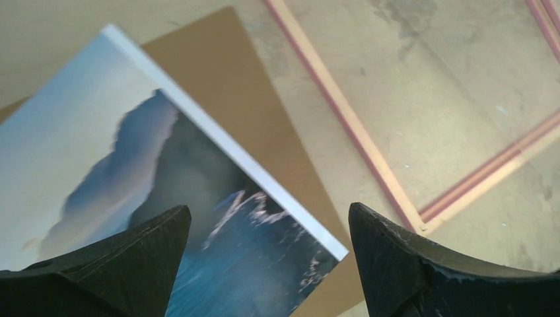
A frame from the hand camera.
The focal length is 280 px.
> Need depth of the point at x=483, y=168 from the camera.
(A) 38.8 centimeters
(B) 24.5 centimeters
A
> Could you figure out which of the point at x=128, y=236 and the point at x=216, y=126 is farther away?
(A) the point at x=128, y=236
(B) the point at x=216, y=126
B
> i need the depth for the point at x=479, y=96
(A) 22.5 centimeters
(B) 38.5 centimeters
B
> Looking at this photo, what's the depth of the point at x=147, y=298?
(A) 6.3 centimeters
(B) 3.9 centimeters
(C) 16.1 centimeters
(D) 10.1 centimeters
D
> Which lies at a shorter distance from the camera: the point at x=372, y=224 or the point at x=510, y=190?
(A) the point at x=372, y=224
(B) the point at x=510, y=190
A
